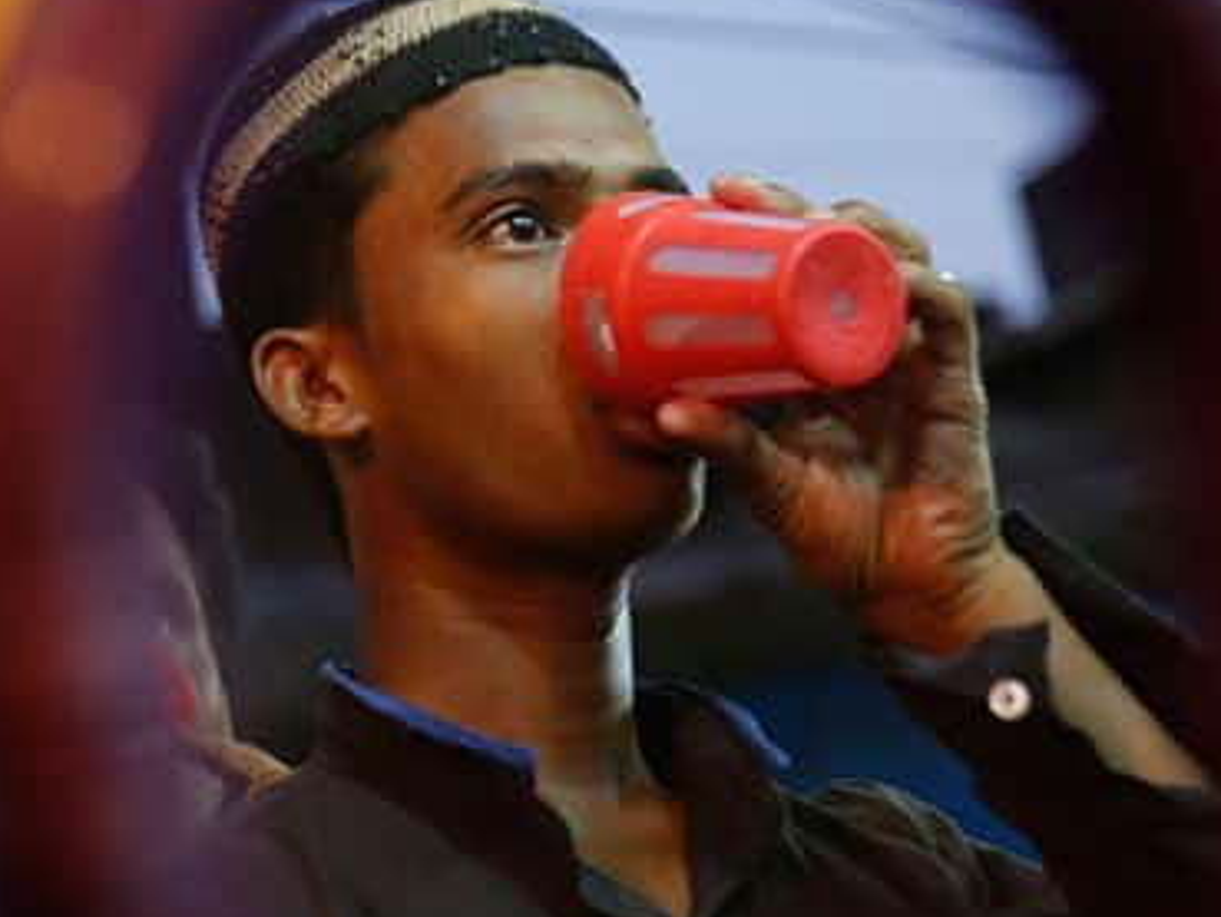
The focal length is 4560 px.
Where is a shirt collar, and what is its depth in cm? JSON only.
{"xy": [504, 776], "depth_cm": 169.4}
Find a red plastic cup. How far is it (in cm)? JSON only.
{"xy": [723, 302], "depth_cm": 159.0}
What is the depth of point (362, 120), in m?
1.692
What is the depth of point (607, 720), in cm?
173.4
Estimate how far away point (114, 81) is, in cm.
120.1
